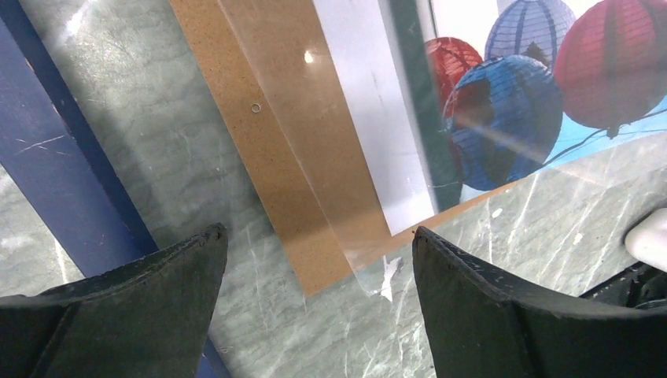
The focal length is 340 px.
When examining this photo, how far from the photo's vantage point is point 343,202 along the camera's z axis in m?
0.17

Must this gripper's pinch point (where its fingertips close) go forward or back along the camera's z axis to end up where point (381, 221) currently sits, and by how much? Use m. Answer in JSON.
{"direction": "forward", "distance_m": 0.034}

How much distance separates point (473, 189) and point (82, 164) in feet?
0.61

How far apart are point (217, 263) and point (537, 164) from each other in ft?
0.65

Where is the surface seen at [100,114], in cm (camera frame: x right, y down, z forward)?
(-8.2, -2.7, 11.9)

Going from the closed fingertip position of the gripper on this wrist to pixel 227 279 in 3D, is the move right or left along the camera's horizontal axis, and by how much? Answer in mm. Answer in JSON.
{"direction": "left", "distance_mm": 44}

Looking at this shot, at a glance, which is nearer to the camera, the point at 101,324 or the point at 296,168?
the point at 101,324

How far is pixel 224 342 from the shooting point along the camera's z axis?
17.5 centimetres

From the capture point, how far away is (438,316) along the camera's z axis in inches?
4.32

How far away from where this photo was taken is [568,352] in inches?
2.07

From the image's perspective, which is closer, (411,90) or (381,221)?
(411,90)

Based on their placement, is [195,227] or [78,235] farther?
[195,227]

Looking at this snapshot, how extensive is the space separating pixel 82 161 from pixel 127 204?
0.03 meters

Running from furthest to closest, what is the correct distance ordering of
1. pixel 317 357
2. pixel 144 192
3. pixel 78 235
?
1. pixel 317 357
2. pixel 144 192
3. pixel 78 235

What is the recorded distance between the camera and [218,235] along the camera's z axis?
13.7 centimetres

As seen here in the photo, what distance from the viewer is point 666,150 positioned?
0.903ft

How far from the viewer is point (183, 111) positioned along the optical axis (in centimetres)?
12.9

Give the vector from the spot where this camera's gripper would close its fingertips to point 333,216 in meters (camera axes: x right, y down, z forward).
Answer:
(0.006, -0.005, 0.022)

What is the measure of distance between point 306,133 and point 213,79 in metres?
0.04

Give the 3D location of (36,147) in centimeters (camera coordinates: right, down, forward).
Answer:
(-8.8, -1.3, 10.0)

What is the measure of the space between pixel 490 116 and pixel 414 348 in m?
0.17

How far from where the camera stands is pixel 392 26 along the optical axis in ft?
0.47

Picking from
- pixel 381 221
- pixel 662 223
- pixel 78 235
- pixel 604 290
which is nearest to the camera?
pixel 78 235

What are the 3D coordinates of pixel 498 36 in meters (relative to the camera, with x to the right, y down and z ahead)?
(0.080, -0.075, 0.162)

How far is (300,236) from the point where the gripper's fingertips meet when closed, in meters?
0.02

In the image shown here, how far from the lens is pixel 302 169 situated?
155 mm
